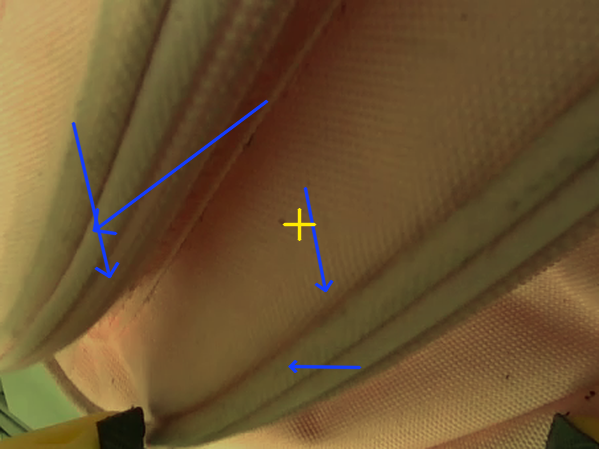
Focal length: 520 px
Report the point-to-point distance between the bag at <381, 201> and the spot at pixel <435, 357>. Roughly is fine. 3 cm
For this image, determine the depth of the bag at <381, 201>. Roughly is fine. 7 cm
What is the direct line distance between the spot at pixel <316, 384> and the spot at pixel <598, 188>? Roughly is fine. 5 cm
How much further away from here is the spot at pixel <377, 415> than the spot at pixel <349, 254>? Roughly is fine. 2 cm
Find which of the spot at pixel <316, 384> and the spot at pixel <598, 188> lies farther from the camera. the spot at pixel <316, 384>
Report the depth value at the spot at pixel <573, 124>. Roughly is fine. 6 cm
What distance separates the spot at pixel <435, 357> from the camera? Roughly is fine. 9 cm
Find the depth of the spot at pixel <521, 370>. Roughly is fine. 8 cm
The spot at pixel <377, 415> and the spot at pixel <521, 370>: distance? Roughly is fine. 3 cm
